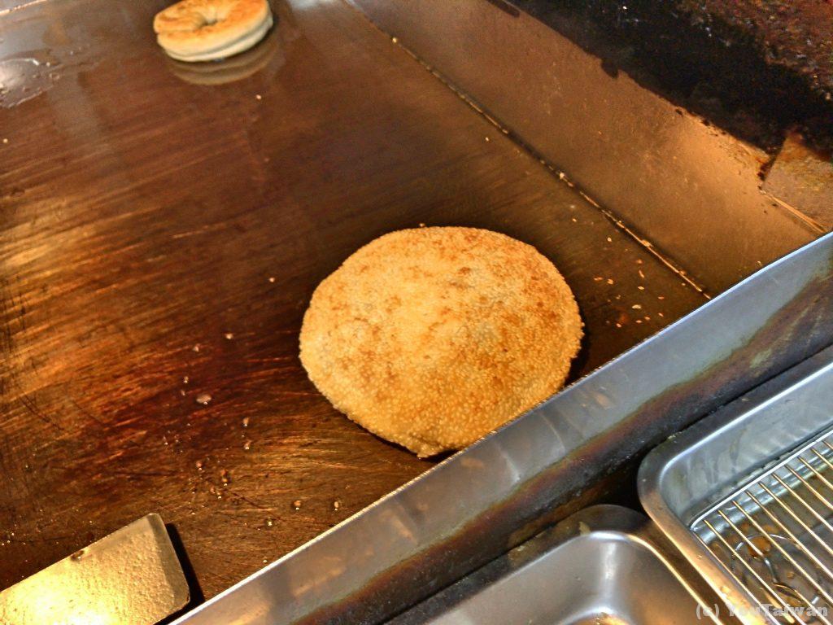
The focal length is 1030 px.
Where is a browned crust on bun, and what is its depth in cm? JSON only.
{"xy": [441, 335], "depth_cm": 60.2}
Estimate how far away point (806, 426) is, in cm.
51.5
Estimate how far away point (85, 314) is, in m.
0.66
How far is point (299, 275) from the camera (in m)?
0.67
